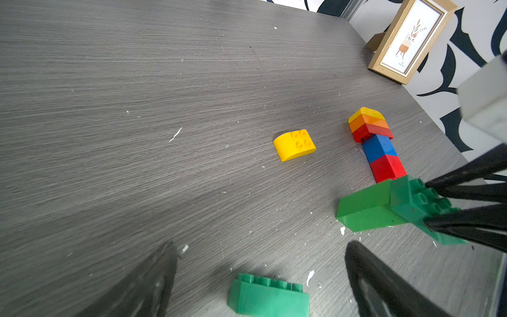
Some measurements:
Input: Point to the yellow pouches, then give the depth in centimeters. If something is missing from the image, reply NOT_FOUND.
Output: NOT_FOUND
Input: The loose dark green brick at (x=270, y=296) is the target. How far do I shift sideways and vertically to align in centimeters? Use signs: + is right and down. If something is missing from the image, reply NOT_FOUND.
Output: 0.9, 7.1
